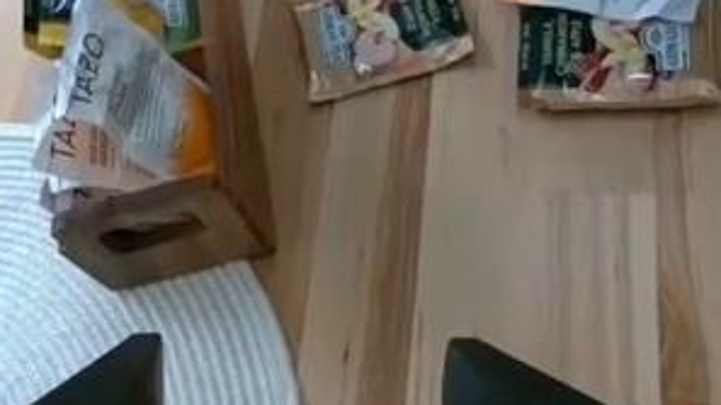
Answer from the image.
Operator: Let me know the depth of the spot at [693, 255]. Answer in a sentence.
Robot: The spot at [693, 255] has a depth from the camera of 30.8 cm.
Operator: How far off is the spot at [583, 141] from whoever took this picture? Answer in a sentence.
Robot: The camera sees the spot at [583, 141] at a depth of 33.5 cm.
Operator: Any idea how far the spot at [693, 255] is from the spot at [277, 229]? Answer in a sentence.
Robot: The direct distance between the spot at [693, 255] and the spot at [277, 229] works out to 16.2 cm.
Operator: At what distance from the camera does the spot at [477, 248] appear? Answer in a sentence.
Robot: The spot at [477, 248] lies at roughly 32.4 cm from the camera.
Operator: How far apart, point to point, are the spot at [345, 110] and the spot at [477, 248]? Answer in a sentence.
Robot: Measured point to point, the spot at [345, 110] and the spot at [477, 248] are 9.0 cm apart.
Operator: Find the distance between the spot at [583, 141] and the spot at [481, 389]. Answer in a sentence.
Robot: Between the spot at [583, 141] and the spot at [481, 389], the distance is 25.7 cm.
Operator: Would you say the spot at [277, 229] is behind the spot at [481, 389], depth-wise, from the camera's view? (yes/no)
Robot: Yes.
